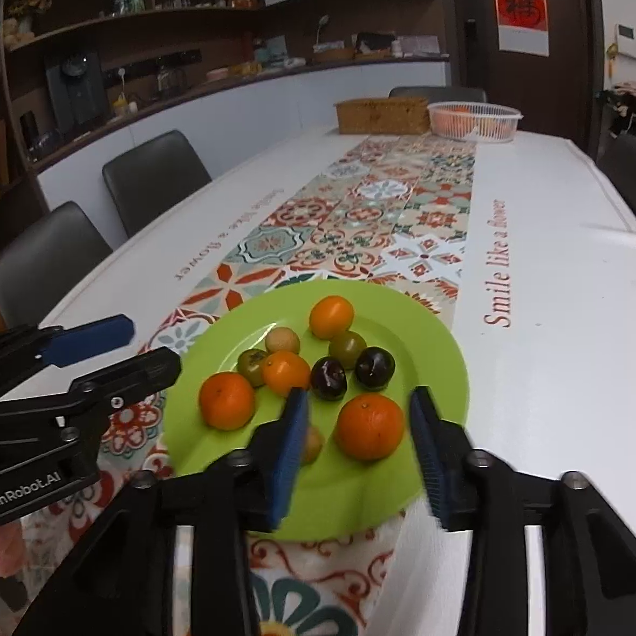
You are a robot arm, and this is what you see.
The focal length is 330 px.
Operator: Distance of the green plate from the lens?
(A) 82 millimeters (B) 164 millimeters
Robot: (B)
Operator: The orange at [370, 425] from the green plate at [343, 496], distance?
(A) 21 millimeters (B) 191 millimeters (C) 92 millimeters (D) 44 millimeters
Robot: (D)
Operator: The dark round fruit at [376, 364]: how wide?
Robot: 26 millimeters
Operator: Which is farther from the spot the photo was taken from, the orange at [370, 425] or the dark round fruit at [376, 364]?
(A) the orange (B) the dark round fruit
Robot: (B)
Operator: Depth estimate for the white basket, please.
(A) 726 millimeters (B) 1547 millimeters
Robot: (A)
